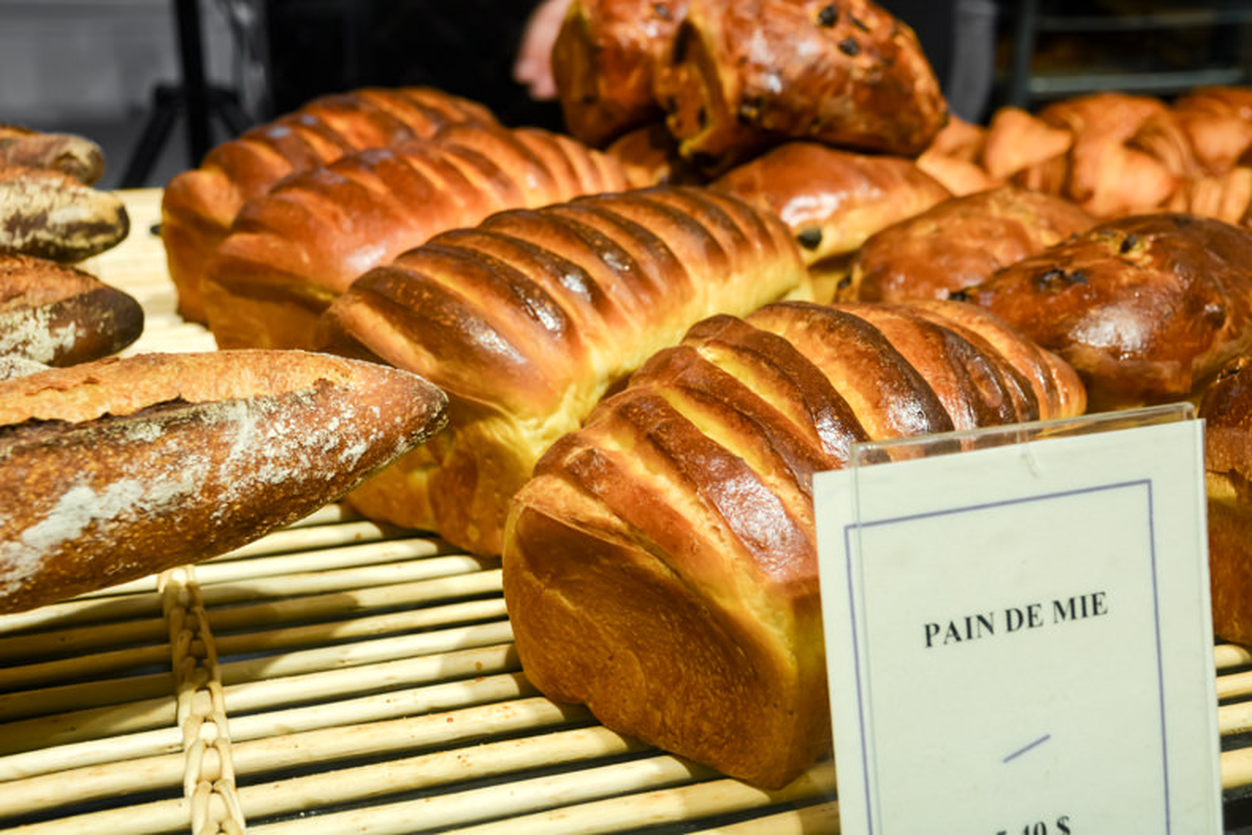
1. Judging by the image, how wide do you think the loaf of bread at pixel 731,517 is?
11.7 cm
2. What is the distance between the camera and the loaf of bread at pixel 731,517?
52.8 cm
